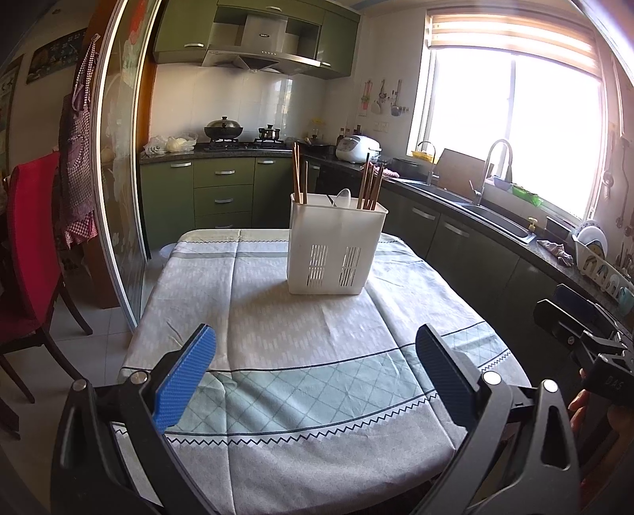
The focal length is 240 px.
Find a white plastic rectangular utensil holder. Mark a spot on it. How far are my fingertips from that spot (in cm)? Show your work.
Where the fingertips would meet: at (314, 323), depth ~ 13.1 cm
White plastic rectangular utensil holder: at (333, 242), depth ~ 36.4 cm
Forward = object depth - fingertip depth = 36.4 - 13.1 = 23.3 cm
Right of the fingertips ~ 2.8 cm
Down from the fingertips ~ -6.1 cm
Straight-line distance = sqrt(forward**2 + right**2 + down**2) = sqrt(23.3**2 + 2.8**2 + (-6.1)**2) = 24.2 cm
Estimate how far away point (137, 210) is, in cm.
131.9
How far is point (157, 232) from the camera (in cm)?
156.5
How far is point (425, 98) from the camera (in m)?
1.445
